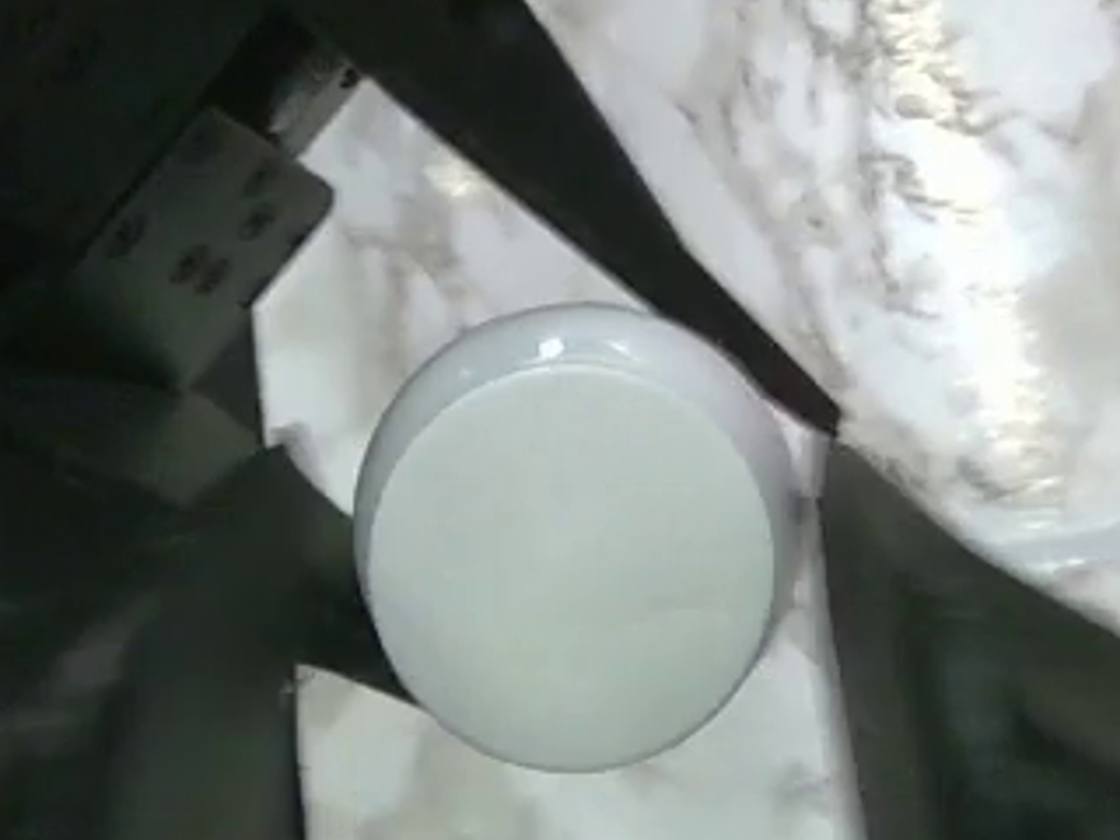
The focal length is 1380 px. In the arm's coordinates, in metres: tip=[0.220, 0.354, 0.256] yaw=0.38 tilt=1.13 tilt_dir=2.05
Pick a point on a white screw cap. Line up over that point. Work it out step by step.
White screw cap: at (572, 537)
Spot straight below the gripper: (558, 476)
Offset right in the picture ≈ 0.006 m
Offset up in the picture ≈ -0.008 m
Picture right, in the arm's axes = (cos(yaw), sin(yaw)) = (cos(0.38), sin(0.38)) = (0.929, 0.371)
Picture up, in the arm's axes = (-sin(yaw), cos(yaw)) = (-0.371, 0.929)
Move = offset right × picture right + offset up × picture up = 0.006 × (0.929, 0.371) + (-0.008) × (-0.371, 0.929) = (0.009, -0.005) m
Goal = tip + move = (0.220, 0.354) + (0.009, -0.005) = (0.229, 0.349) m
Length of the move = √(0.009² + (-0.005)²) = 0.010 m
Lined up already (within 0.02 m)? 0.010 < 0.02, so yes
